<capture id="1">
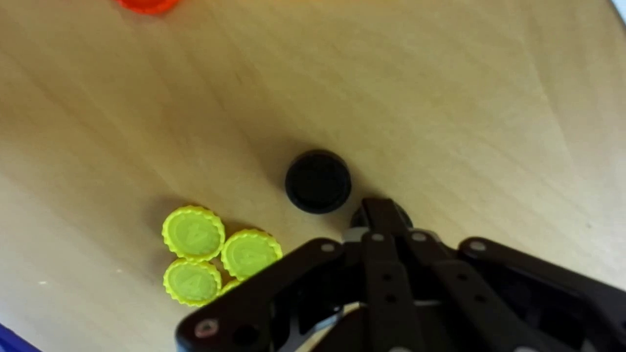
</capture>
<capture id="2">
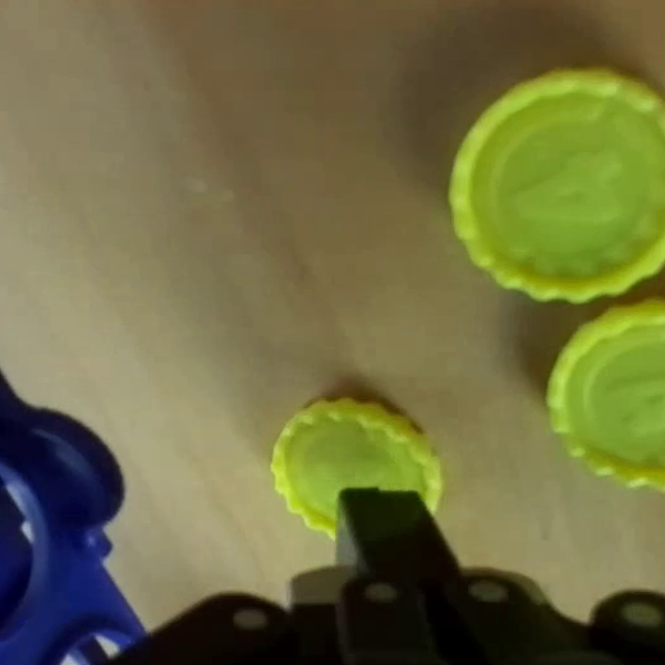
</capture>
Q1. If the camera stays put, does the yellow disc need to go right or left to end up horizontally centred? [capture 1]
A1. right

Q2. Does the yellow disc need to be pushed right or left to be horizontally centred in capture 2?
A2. left

